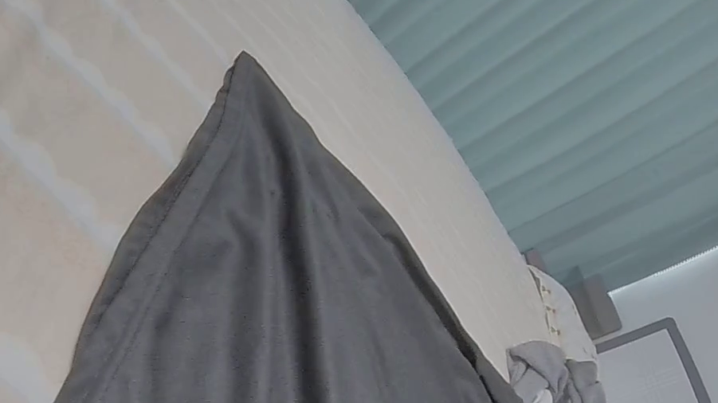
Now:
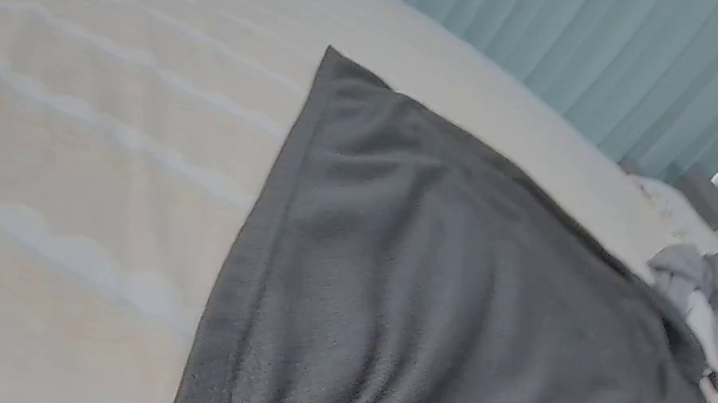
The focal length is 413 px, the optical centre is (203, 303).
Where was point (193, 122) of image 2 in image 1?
[43, 88]
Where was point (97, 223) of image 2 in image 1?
out of view
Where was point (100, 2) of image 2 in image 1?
out of view
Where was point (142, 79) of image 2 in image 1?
[15, 30]
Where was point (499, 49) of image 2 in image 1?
[449, 113]
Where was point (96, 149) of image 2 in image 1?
out of view
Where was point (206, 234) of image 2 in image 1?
out of view
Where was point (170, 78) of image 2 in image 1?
[46, 36]
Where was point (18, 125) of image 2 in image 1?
out of view
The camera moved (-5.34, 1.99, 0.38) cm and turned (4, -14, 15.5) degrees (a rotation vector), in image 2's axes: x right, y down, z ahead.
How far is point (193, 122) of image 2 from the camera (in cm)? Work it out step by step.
Same point in image 1: (43, 88)
Lens distortion: too large to triangulate
Depth ~ 21.3 cm
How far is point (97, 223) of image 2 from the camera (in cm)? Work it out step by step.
Same point in image 1: out of view, so can't triangulate
Depth ~ 15.6 cm
